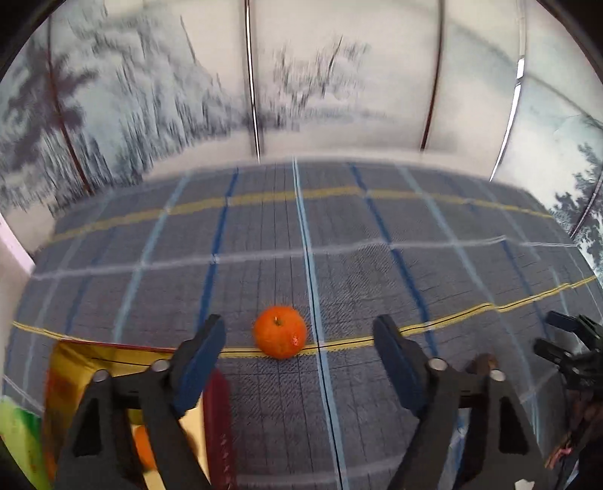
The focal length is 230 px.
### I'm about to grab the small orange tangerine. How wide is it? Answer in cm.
4.5 centimeters.

